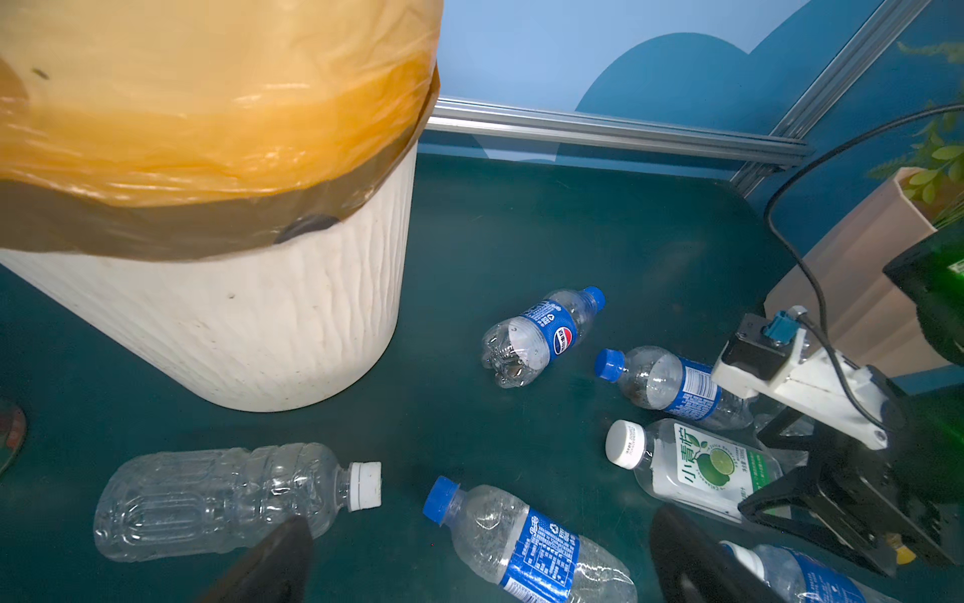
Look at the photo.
- the white cap near [366, 472] lateral offset: Left 7.8 centimetres.
- end effector to the white cap near [366, 472] axial: 11.0 centimetres.
